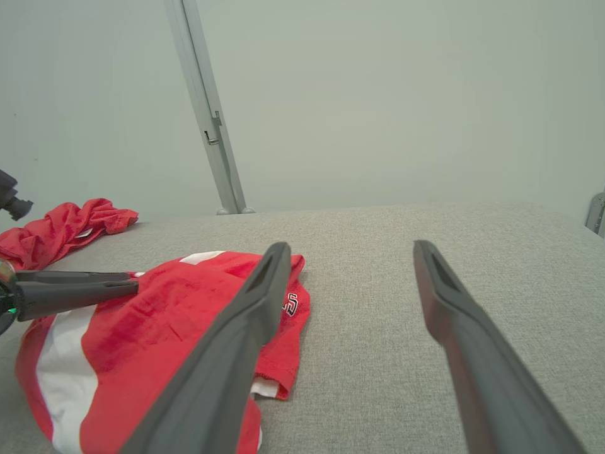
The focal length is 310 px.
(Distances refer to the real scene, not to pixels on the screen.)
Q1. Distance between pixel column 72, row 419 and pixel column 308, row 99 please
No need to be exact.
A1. 65 cm.

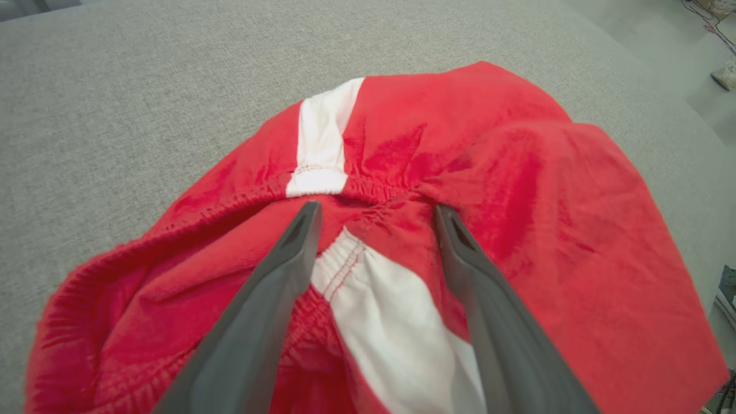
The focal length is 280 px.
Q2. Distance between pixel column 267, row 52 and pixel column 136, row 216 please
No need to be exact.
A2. 13 cm.

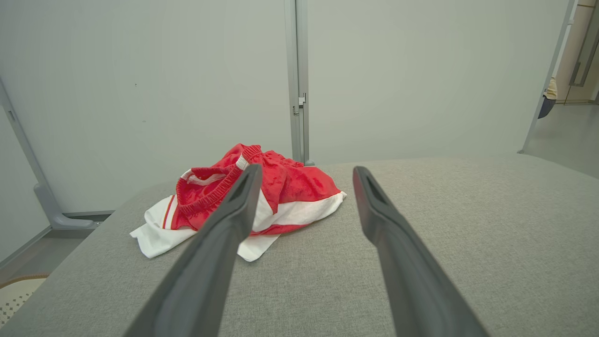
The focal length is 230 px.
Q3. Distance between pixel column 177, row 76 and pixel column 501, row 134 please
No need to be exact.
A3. 121 cm.

